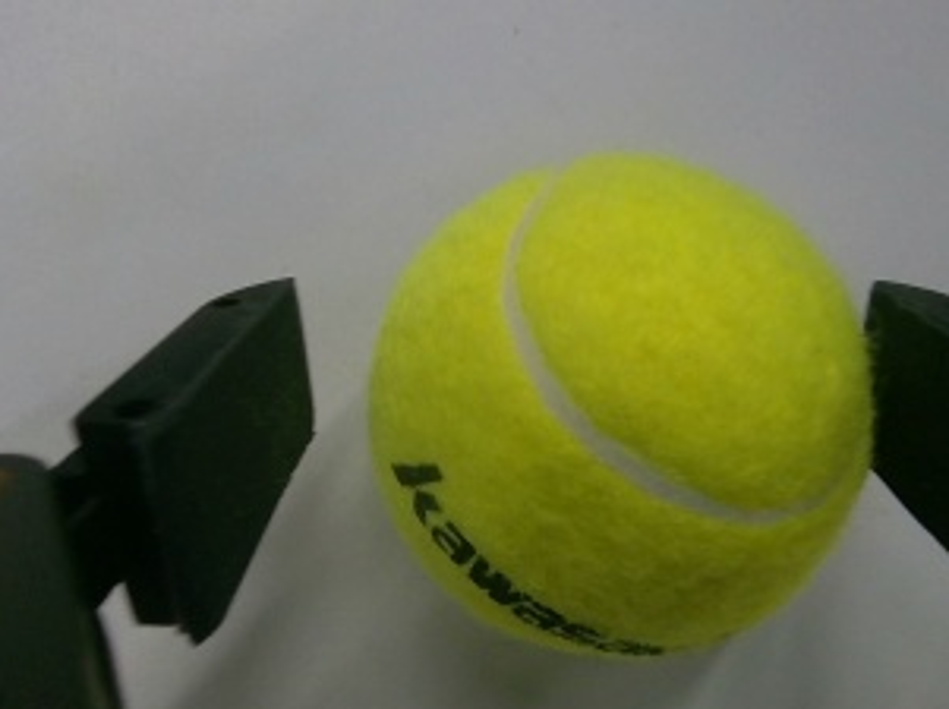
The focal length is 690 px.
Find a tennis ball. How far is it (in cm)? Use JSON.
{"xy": [622, 379], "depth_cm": 6.4}
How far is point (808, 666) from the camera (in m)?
0.119
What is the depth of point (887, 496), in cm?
13.5
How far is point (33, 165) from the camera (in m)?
0.131
